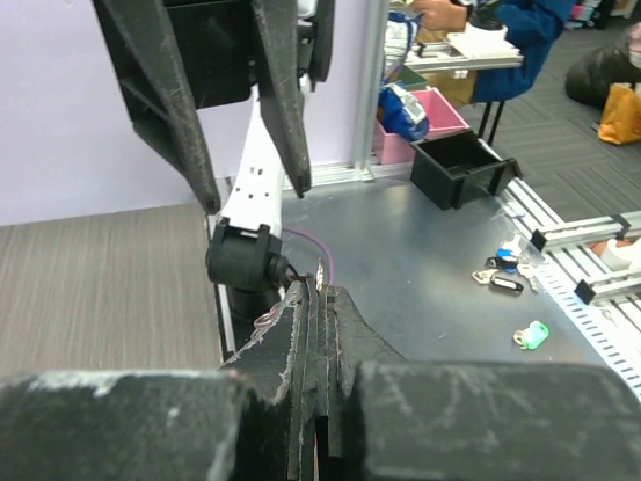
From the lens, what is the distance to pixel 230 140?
0.789 metres

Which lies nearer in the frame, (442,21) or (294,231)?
(294,231)

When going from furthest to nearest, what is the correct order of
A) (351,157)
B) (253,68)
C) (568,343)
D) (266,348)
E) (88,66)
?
(351,157) → (88,66) → (568,343) → (253,68) → (266,348)

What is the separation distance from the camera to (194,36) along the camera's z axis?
198 mm

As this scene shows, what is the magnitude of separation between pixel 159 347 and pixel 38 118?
387 mm

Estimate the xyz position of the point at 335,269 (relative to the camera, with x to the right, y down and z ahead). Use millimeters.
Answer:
(23, 43, 678)

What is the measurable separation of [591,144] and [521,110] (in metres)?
0.493

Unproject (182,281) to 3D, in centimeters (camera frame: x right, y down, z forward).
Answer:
(-19.6, 5.8, 65.2)

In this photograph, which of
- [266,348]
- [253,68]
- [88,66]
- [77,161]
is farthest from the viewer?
[77,161]

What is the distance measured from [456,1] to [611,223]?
1.011 meters

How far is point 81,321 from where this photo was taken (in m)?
0.595

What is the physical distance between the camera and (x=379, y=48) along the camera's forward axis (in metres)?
0.721

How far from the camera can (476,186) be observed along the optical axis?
0.779m

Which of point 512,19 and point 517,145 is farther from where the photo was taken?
point 517,145

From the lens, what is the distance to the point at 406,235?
73.8cm

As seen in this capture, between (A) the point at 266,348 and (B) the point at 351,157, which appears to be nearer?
(A) the point at 266,348

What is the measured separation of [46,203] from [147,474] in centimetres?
84.8

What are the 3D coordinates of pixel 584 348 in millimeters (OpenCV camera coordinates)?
(349, 142, 589)

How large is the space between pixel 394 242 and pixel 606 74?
286.0 centimetres

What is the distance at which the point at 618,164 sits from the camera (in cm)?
248.5

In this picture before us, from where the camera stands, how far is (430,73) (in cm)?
125.8

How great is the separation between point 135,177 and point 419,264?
489 mm

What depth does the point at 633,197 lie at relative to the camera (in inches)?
88.71
